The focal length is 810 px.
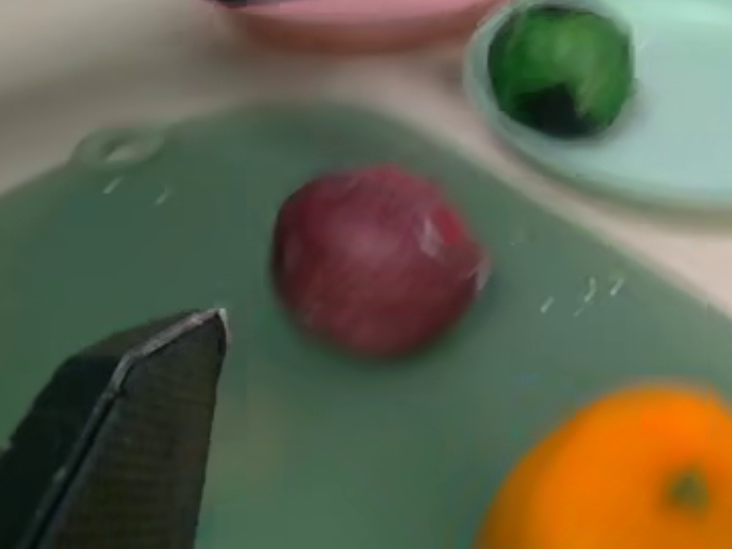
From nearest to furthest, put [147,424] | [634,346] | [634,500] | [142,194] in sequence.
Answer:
[147,424] → [634,500] → [634,346] → [142,194]

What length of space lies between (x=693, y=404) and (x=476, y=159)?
18.8 centimetres

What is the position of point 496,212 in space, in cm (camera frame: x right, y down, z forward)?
(5.0, -2.4, 30.9)

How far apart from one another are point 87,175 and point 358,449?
0.18 metres

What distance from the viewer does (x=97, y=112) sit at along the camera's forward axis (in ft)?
1.26

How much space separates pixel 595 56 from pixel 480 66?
0.211ft

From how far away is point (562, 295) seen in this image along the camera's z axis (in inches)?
10.70

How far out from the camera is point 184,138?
360 mm

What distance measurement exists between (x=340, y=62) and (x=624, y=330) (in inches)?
8.68

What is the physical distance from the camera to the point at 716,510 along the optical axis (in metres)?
0.15

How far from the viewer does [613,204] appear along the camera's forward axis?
0.31 metres

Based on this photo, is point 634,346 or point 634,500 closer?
point 634,500

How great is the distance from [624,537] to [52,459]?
11.4 centimetres

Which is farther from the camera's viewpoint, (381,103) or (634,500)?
(381,103)

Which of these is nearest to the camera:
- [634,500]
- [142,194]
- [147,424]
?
[147,424]

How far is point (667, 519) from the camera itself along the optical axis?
0.15 meters

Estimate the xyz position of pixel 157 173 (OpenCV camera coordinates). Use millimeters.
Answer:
(-85, -41, 341)

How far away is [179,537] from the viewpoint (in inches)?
3.32

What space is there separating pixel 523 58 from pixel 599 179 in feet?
0.23

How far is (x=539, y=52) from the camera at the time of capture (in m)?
0.33

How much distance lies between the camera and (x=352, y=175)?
0.24 m

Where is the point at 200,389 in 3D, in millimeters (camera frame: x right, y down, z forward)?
(-18, 13, 92)

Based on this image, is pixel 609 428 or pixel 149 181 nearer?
pixel 609 428
